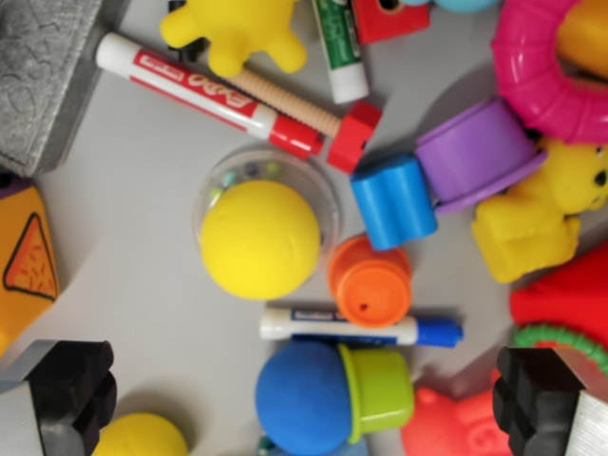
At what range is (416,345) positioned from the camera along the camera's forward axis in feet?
1.010

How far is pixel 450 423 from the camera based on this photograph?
289 mm

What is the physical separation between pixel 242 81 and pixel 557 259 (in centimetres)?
19.4

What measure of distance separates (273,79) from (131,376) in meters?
0.213

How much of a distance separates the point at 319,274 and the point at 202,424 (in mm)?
137

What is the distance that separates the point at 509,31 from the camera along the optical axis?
0.679 feet

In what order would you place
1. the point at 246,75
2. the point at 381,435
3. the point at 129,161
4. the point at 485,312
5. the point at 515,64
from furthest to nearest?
the point at 381,435 → the point at 485,312 → the point at 129,161 → the point at 246,75 → the point at 515,64

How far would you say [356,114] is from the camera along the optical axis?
9.44 inches

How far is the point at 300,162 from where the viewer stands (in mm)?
269

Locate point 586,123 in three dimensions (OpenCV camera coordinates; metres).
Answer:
(0.122, -0.047, 0.216)

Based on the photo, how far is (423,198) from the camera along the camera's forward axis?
0.246 m

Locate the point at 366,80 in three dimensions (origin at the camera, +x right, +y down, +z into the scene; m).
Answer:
(0.028, -0.076, 0.246)

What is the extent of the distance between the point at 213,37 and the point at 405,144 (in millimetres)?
117

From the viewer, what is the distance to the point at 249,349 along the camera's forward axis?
31.3cm

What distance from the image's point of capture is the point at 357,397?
0.266 metres

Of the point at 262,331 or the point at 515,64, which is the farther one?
the point at 262,331

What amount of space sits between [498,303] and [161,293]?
0.209 metres

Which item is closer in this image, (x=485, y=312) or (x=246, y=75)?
(x=246, y=75)

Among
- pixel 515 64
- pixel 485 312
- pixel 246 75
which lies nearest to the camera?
pixel 515 64

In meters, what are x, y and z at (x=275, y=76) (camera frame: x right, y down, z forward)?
(-0.020, -0.083, 0.260)

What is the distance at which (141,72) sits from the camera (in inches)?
9.81

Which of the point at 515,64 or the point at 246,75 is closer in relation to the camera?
the point at 515,64

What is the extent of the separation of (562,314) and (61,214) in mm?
293
